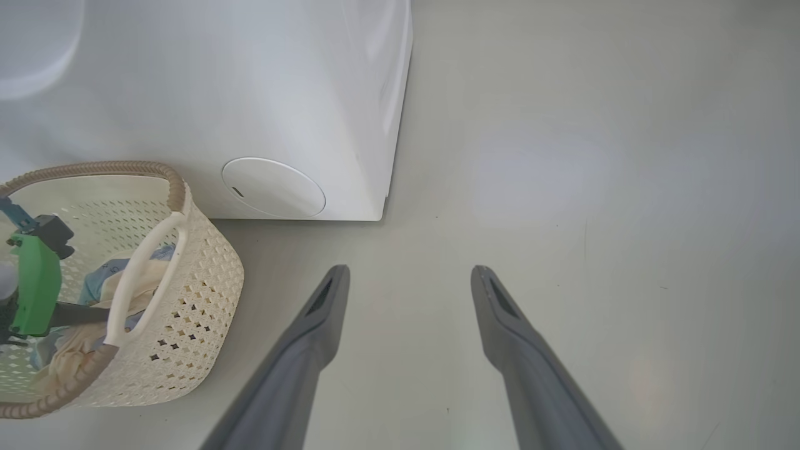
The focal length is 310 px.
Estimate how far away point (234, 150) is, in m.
0.283
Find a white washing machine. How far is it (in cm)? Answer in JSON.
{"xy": [242, 91], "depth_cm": 22.5}
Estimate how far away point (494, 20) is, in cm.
59.8
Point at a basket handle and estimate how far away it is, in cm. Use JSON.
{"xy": [117, 338], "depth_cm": 19.4}
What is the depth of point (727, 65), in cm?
46.2
